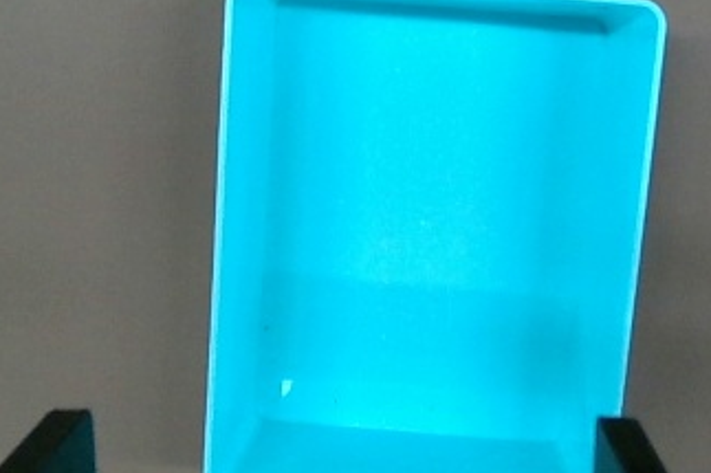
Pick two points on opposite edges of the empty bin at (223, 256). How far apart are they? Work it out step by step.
Physical size ≈ 24.6 cm
Edge pixels: (214, 237), (639, 273)
Size in the image = √((639 - 214)² + (273 - 237)²) = 427 px
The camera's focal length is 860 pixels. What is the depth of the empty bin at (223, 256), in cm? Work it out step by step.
Depth = focal length · physical size / size in the image = 860 · 24.6 / 427 = 49.5 cm
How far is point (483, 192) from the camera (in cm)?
58.2
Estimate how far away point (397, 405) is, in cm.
60.0
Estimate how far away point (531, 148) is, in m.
0.577
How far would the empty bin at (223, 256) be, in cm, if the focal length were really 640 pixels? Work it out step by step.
Depth = focal length · physical size / size in the image = 640 · 24.6 / 427 = 36.9 cm
